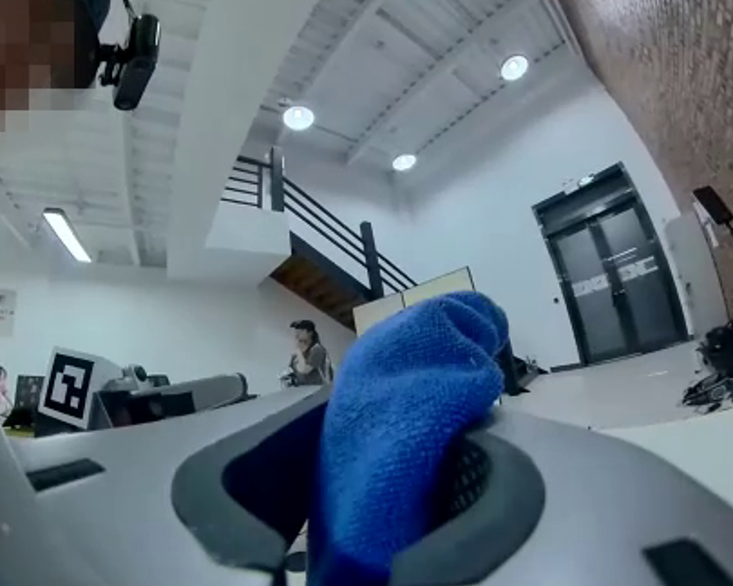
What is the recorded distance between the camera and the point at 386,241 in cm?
642.2

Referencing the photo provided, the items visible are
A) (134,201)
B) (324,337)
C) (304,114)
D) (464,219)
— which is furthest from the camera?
(464,219)

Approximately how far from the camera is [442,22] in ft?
10.730

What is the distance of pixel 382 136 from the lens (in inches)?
233.55

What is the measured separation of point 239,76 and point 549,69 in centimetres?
642.3

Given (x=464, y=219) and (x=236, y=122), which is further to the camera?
(x=464, y=219)

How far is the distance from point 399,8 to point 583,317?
623.5 centimetres

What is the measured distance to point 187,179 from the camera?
1.630m

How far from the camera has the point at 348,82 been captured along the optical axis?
171.90 inches

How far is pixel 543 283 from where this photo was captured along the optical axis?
474.1cm

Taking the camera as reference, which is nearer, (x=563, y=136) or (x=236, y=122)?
(x=236, y=122)

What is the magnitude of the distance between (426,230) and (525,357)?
375.1cm

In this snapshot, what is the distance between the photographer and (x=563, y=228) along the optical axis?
14.551ft

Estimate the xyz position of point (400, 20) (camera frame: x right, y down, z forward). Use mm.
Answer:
(597, -4491, 3224)

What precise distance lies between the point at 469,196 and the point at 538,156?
5.715 feet

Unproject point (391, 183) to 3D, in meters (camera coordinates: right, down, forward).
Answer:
(0.724, -3.074, 7.273)

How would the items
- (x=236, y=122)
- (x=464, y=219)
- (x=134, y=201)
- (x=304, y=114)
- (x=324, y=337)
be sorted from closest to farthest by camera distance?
(x=236, y=122) → (x=134, y=201) → (x=304, y=114) → (x=324, y=337) → (x=464, y=219)

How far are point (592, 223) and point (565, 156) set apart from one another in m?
1.394

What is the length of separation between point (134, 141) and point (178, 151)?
744 millimetres

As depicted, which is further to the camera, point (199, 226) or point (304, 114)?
point (304, 114)

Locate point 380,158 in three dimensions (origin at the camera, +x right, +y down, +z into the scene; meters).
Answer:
(0.395, -3.580, 6.714)

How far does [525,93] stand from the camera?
442.0cm

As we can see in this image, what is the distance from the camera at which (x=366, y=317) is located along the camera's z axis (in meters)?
3.659
